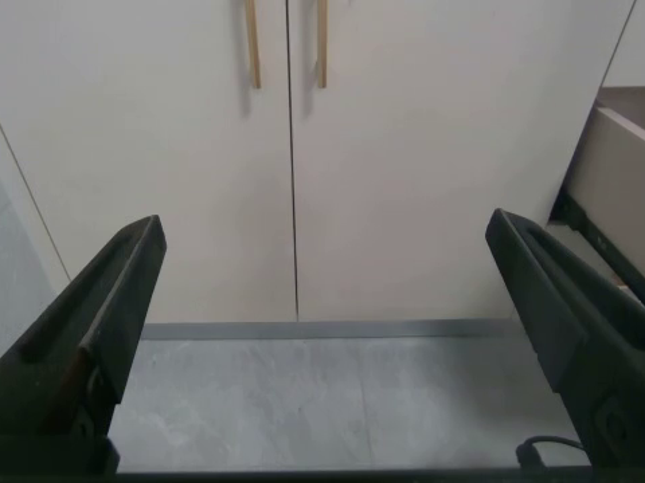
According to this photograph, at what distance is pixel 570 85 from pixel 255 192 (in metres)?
0.461

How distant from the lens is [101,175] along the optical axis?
25.01 inches

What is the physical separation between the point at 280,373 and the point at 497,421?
0.430 meters

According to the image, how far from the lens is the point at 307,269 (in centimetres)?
78.7

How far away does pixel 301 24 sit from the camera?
53.2 cm

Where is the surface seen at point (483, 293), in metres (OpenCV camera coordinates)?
(0.305, 0.099, 0.853)

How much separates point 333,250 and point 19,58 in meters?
0.527

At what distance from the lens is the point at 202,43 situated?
1.753 feet

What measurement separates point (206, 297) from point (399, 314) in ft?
1.244

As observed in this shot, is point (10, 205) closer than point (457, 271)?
Yes

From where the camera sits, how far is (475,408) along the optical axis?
857mm

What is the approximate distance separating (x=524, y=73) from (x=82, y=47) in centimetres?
56.6

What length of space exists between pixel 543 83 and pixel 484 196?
0.181 meters

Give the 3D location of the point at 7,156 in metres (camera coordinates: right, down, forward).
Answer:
(-0.457, -0.124, 0.602)

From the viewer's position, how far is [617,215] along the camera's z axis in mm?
602

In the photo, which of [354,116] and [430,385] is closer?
[354,116]

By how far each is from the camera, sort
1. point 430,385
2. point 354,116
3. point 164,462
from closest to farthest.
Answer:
point 354,116, point 164,462, point 430,385

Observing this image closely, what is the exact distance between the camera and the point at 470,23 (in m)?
0.544

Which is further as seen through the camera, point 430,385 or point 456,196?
point 430,385

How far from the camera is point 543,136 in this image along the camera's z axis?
2.123 feet

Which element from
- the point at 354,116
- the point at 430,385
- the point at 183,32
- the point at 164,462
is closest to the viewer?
the point at 183,32

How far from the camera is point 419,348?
0.957 m

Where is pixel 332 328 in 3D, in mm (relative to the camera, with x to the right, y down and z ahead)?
(20, 190, 964)
